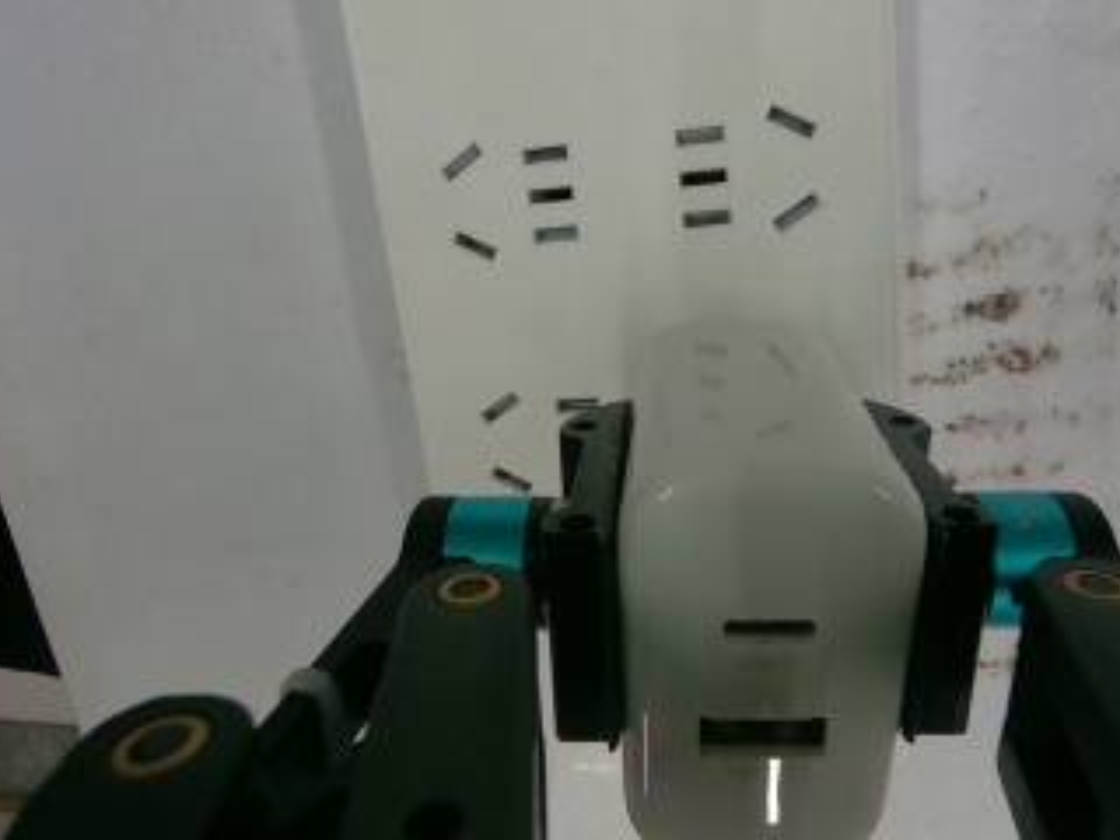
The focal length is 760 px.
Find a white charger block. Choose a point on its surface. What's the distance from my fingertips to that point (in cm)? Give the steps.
Where the fingertips would meet: at (717, 463), depth ≈ 11.2 cm
White charger block: at (775, 516), depth ≈ 7.0 cm
Forward = object depth - fingertip depth = 7.0 - 11.2 = -4.2 cm
Right of the fingertips ≈ 0.2 cm
Down from the fingertips ≈ 0.2 cm
Total distance = √(forward² + right² + down²) = √((-4.2)² + 0.2² + 0.2²) = 4.2 cm
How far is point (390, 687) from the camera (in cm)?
5.8
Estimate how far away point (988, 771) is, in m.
0.173
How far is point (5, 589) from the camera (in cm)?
21.2
